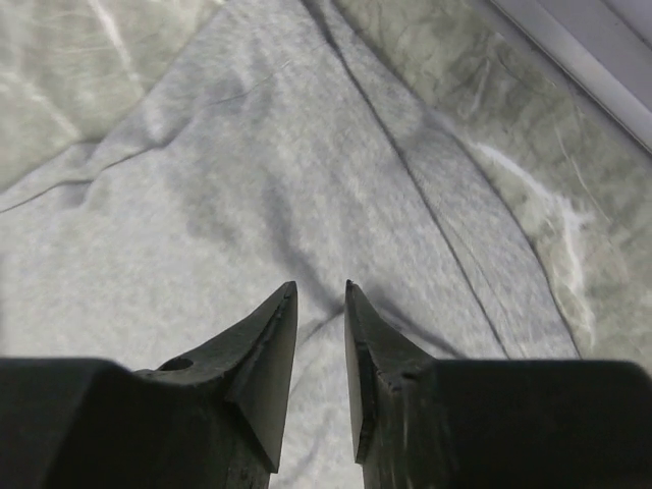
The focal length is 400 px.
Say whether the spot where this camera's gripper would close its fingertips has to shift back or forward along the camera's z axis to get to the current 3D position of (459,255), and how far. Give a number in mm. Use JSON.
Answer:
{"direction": "forward", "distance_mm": 45}

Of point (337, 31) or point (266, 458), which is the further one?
point (337, 31)

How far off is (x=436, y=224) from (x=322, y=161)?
62mm

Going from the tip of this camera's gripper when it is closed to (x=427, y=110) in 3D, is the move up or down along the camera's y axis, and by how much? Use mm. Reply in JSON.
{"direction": "up", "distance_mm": 74}

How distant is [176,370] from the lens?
0.071 meters

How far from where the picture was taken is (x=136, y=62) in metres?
0.190

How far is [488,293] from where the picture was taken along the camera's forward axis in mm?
201

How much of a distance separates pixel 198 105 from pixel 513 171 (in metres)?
0.149

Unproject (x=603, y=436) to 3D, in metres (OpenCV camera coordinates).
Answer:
(0.020, 0.015, 0.030)

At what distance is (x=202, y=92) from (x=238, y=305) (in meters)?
0.125

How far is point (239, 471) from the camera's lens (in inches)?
2.91

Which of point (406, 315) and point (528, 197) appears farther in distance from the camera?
point (406, 315)

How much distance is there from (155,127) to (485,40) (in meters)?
0.160

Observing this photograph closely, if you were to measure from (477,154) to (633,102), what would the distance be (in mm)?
66

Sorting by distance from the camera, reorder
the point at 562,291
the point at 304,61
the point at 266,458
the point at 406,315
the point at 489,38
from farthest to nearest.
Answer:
1. the point at 406,315
2. the point at 562,291
3. the point at 304,61
4. the point at 489,38
5. the point at 266,458

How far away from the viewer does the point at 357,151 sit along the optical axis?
18.3 cm

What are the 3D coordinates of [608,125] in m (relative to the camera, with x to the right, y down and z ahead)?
(0.114, -0.049, 0.165)

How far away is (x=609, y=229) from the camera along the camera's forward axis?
0.173 meters

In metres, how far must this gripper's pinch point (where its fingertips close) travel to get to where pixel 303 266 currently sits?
0.071

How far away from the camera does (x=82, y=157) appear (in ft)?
0.738

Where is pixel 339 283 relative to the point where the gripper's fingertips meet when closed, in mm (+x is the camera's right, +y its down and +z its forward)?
(8, 4, 70)

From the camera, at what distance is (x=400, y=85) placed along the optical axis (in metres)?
0.166

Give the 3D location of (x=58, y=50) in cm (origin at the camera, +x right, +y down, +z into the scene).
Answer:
(-13.7, -9.5, 19.7)

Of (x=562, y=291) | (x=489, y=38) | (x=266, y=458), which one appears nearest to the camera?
(x=266, y=458)

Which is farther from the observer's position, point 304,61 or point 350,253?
point 350,253

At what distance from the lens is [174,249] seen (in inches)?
9.47

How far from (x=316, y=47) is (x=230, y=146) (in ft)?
0.210
